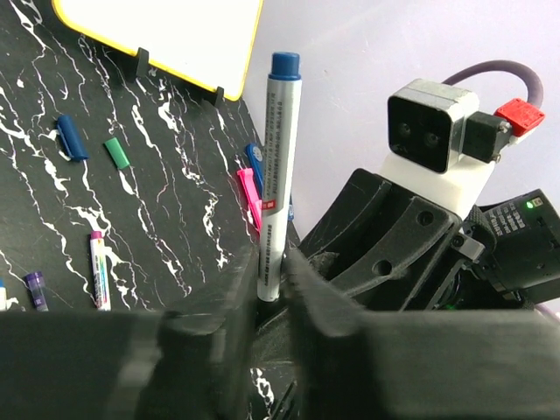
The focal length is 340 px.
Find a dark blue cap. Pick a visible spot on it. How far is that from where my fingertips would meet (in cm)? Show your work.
Where the fingertips would meet: at (269, 256), depth ≈ 14.9 cm
Dark blue cap: at (76, 152), depth ≈ 30.6 cm
Forward = object depth - fingertip depth = 30.6 - 14.9 = 15.7 cm
Right of the fingertips ≈ -17.5 cm
Down from the fingertips ≈ -7.2 cm
Distance = √(forward² + right² + down²) = √(15.7² + (-17.5)² + (-7.2)²) = 24.6 cm
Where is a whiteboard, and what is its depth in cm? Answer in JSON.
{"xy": [197, 39], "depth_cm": 45.1}
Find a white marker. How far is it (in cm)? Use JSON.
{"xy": [284, 79], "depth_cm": 10.1}
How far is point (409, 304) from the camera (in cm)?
18.6
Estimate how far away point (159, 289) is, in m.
0.35
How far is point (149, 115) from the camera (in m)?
0.41
